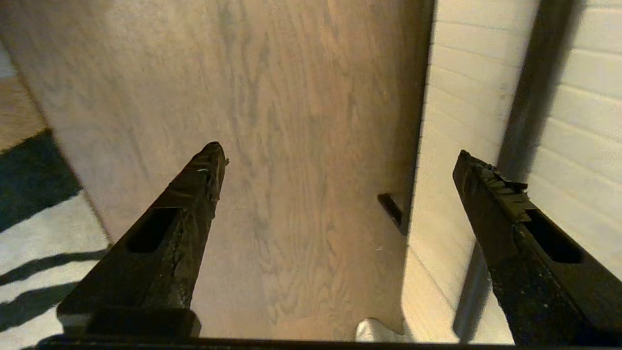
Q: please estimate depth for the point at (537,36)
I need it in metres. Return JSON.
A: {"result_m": 0.196}
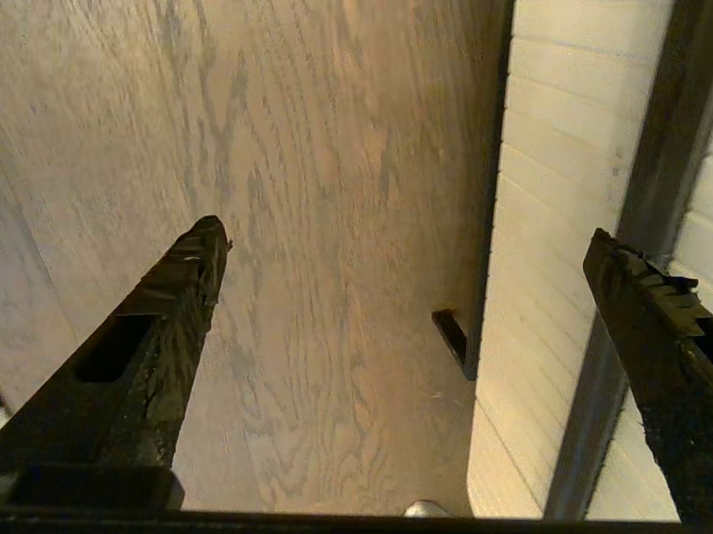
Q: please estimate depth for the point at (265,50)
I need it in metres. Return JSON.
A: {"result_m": 0.369}
